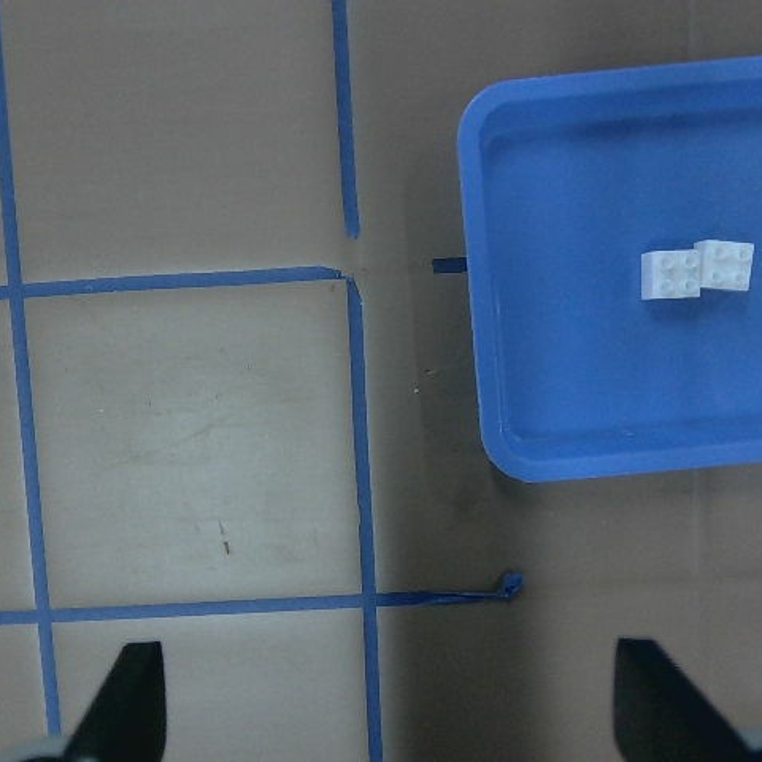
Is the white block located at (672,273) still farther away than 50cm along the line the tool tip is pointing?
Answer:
Nope.
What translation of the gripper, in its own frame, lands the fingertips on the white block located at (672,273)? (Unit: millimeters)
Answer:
Right: 215mm; up: 96mm; forward: 347mm.
